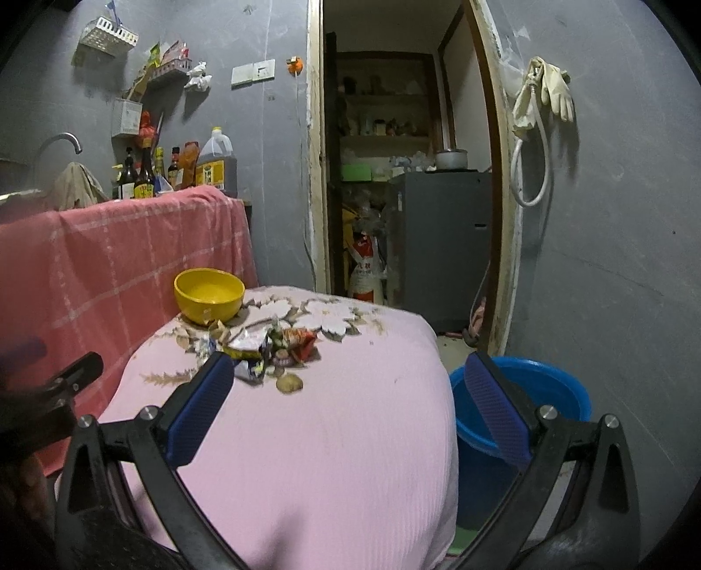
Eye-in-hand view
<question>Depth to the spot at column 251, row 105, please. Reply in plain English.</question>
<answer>The camera sees the spot at column 251, row 105 at a depth of 76.9 centimeters.</answer>
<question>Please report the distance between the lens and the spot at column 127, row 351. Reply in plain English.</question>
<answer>Looking through the camera, the spot at column 127, row 351 is about 32.0 centimeters away.</answer>
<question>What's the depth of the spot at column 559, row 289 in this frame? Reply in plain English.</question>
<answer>The distance between the lens and the spot at column 559, row 289 is 70.7 centimeters.</answer>
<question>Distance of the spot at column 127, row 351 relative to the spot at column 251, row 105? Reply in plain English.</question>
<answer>The actual distance between the spot at column 251, row 105 and the spot at column 127, row 351 is close to 86.2 centimeters.</answer>
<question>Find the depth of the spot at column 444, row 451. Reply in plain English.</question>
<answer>The estimated depth of the spot at column 444, row 451 from the camera is 21.9 centimeters.</answer>
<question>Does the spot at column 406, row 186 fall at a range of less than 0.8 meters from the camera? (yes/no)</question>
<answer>no</answer>
